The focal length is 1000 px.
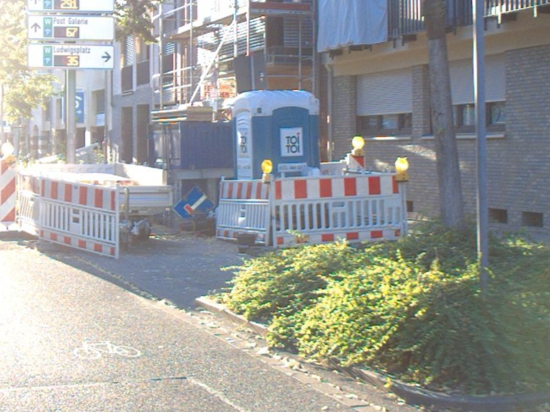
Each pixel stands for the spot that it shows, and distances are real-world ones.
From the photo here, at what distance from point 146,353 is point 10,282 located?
4177mm

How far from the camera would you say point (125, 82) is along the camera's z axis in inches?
1564

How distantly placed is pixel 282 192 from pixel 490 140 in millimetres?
4938

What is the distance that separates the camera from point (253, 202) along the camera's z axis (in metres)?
15.4

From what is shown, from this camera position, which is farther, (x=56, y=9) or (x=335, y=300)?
(x=56, y=9)

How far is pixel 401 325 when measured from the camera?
6.62 meters

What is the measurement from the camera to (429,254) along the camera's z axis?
8331 mm

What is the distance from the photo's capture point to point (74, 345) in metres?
7.86

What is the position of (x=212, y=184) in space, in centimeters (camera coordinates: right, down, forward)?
(-113, -37, 1822)

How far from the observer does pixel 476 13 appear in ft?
59.1

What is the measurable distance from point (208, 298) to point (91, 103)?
36.3m

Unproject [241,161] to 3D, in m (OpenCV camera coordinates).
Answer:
(-0.56, -0.70, 16.69)

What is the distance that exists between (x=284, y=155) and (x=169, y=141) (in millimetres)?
3546

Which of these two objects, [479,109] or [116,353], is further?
[479,109]

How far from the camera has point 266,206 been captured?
1505cm

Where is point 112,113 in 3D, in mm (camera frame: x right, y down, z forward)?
(-6761, -3648, 41428)

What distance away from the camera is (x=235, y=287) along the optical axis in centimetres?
1020

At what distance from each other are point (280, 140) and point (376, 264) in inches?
303

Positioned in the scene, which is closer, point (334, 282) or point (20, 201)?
point (334, 282)

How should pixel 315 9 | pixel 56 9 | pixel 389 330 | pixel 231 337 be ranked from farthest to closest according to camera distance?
pixel 315 9
pixel 56 9
pixel 231 337
pixel 389 330

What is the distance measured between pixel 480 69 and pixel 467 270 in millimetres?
10629

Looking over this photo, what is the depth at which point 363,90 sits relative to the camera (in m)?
21.8

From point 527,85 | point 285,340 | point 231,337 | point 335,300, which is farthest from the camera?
point 527,85
